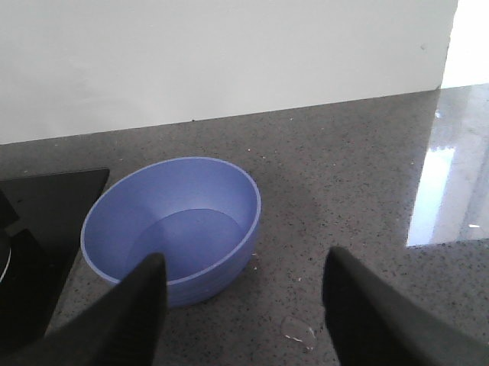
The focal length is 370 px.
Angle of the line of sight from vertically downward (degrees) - 50°
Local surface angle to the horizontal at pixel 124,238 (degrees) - 67°
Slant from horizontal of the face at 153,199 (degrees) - 73°
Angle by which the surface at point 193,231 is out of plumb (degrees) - 86°
